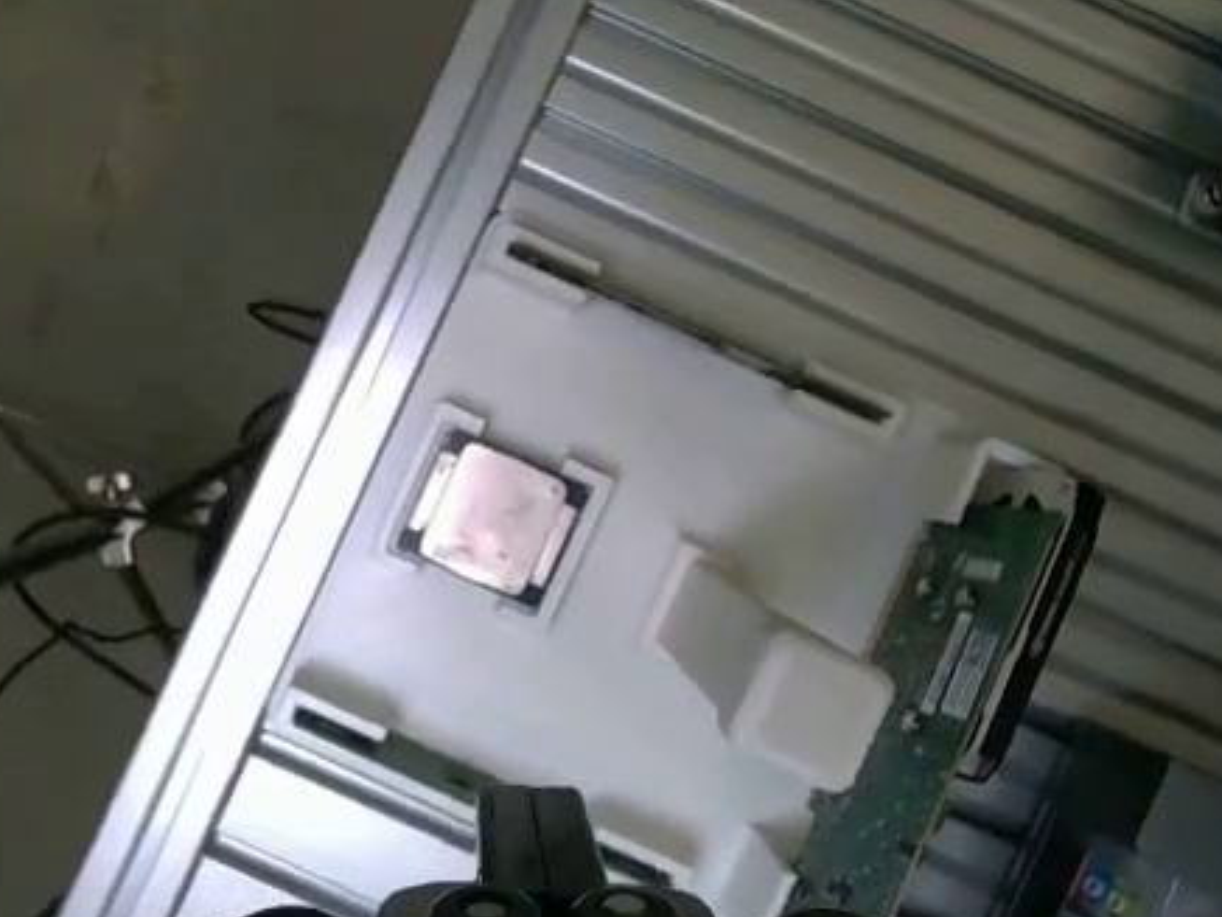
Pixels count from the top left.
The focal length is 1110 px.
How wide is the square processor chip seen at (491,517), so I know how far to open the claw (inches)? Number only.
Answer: 2.0
